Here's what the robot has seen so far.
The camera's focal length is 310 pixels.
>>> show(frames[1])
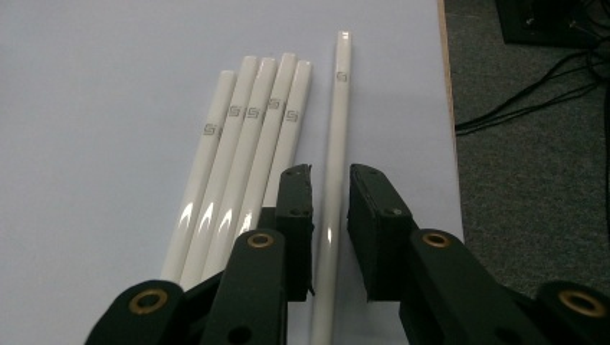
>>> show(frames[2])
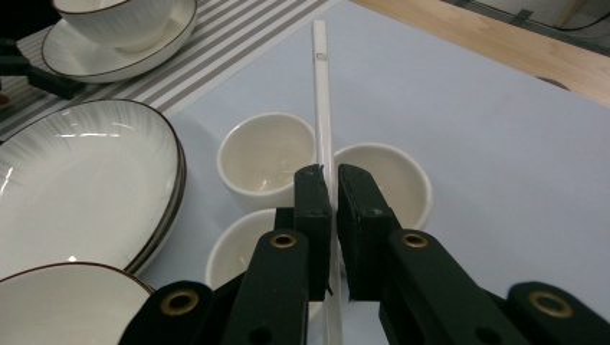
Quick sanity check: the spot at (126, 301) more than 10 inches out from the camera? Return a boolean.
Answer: false
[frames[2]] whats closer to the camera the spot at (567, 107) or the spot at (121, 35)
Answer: The spot at (567, 107) is nearer.
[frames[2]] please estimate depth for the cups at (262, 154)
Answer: Depth: 8.8 inches.
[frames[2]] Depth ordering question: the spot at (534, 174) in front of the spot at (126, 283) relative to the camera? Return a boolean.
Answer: false
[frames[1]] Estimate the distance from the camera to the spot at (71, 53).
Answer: Around 6.1 inches.
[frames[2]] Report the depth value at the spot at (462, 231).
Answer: The camera is 8.4 inches from the spot at (462, 231).
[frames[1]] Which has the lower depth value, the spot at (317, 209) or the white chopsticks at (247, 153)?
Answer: Going with the spot at (317, 209).
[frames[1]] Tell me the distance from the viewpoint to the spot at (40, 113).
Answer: Looks like 5.5 inches.
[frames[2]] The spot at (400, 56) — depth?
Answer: Maybe 12.4 inches.
